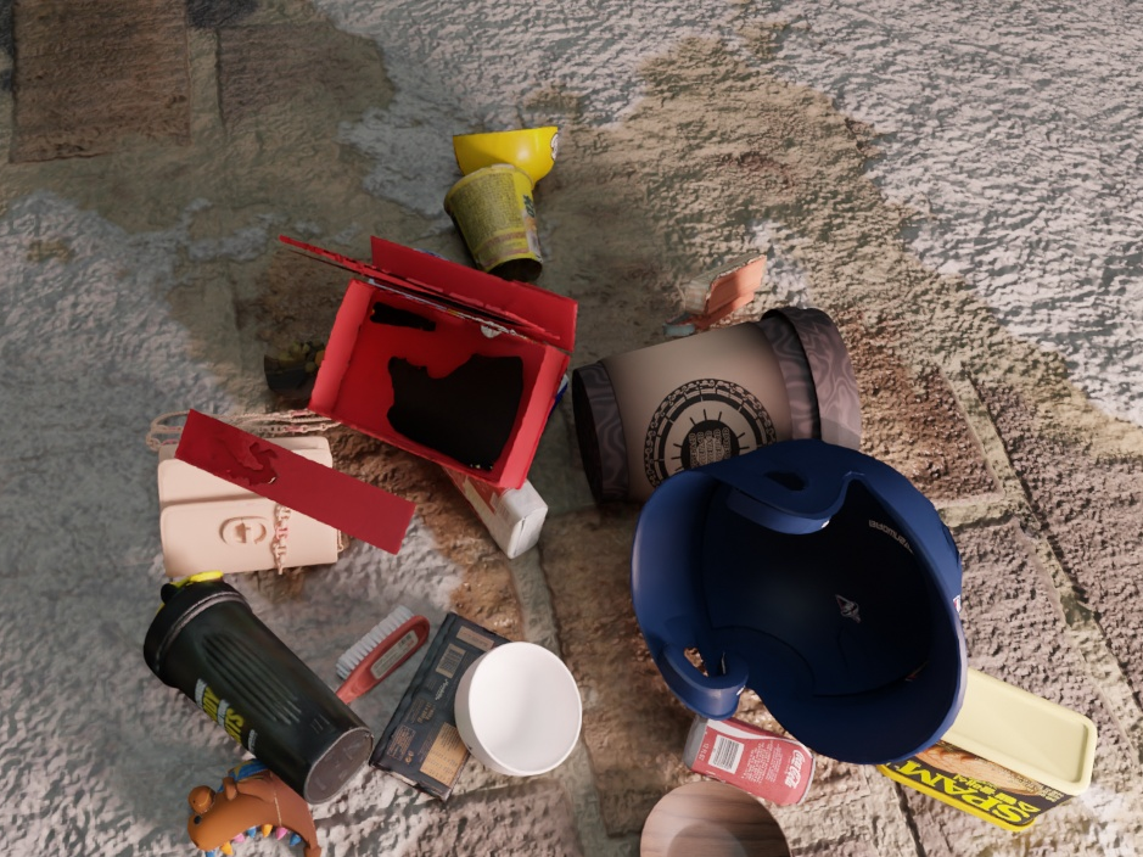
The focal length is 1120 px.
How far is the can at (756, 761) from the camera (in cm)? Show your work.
Endpoints: (688, 735), (811, 781)
True size ≈ 10.8 cm
Size in pixels = √((811 - 688)² + (781 - 735)²) = 131 px
Depth = focal length × true size / size in pixels = 1120 × 10.8 / 131 = 92.3 cm
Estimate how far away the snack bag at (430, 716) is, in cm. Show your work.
Endpoints: (485, 628), (408, 783)
True size ≈ 14.7 cm
Size in pixels = √((485 - 408)² + (783 - 628)²) = 173 px
Depth = focal length × true size / size in pixels = 1120 × 14.7 / 173 = 95.2 cm
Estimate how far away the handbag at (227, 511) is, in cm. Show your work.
Endpoints: (160, 540), (349, 540)
True size ≈ 17.6 cm
Size in pixels = 349 - 160 = 189 px
Depth = focal length × true size / size in pixels = 1120 × 17.6 / 189 = 104.3 cm
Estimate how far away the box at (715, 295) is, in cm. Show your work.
Endpoints: (664, 326), (766, 265)
True size ≈ 11.9 cm
Size in pixels = √((766 - 664)² + (326 - 265)²) = 119 px
Depth = focal length × true size / size in pixels = 1120 × 11.9 / 119 = 112.0 cm
